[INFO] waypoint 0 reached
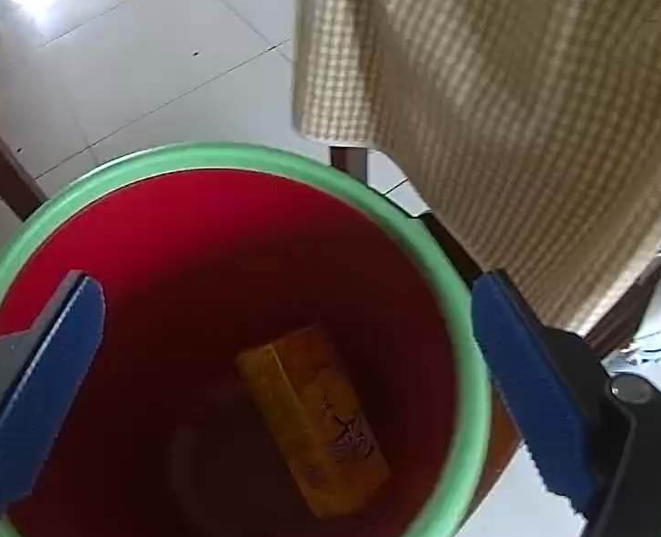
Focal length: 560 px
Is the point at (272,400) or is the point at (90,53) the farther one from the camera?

the point at (90,53)

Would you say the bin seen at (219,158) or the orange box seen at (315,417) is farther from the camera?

the orange box

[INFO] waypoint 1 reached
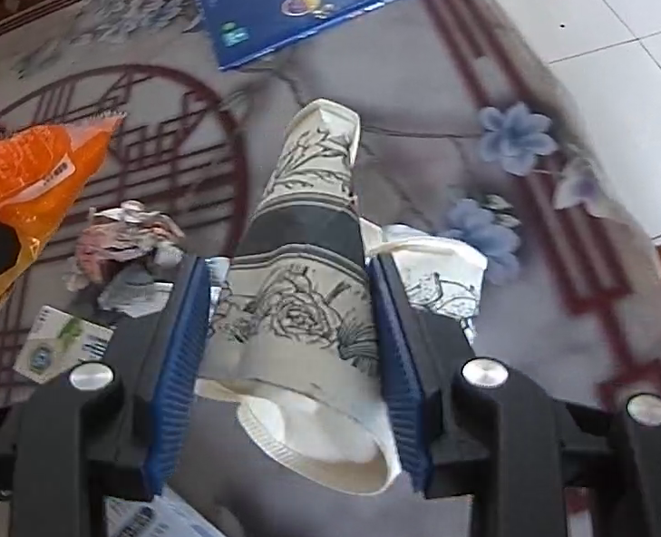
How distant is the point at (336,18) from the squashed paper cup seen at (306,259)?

427 mm

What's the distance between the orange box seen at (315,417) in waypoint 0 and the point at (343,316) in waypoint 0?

67 mm

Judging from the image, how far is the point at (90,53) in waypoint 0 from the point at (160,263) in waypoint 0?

1555 mm

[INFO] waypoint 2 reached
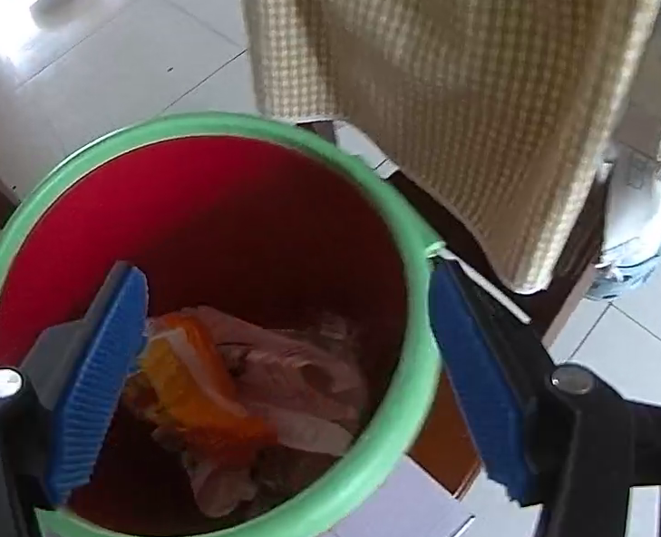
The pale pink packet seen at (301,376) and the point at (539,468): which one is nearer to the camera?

the point at (539,468)

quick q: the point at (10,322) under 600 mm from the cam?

yes

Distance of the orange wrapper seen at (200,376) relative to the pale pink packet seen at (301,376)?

63 mm

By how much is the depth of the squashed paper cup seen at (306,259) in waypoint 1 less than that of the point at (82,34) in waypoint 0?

1513 mm

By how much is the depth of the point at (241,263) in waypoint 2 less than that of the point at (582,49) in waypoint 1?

970 mm

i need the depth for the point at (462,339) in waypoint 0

237 mm

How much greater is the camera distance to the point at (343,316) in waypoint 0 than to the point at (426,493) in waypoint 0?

133 mm

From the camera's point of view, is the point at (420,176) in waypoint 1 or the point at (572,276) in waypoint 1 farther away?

the point at (420,176) in waypoint 1

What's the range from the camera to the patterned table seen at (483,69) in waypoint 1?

411 mm

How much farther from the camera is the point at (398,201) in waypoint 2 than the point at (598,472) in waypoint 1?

200 mm

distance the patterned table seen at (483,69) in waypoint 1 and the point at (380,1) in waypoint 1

137 mm

